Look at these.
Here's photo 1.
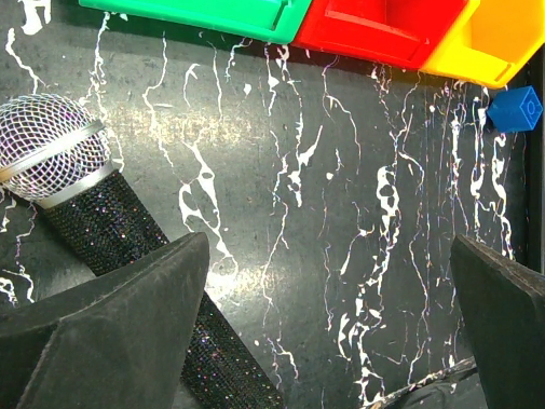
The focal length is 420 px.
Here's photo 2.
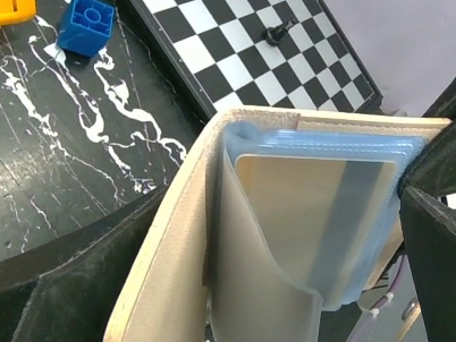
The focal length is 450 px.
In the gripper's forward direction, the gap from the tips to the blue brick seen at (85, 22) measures nine inches.
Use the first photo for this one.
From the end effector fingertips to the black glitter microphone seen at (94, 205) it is five inches.
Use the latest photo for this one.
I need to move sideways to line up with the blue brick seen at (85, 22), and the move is seven inches left.
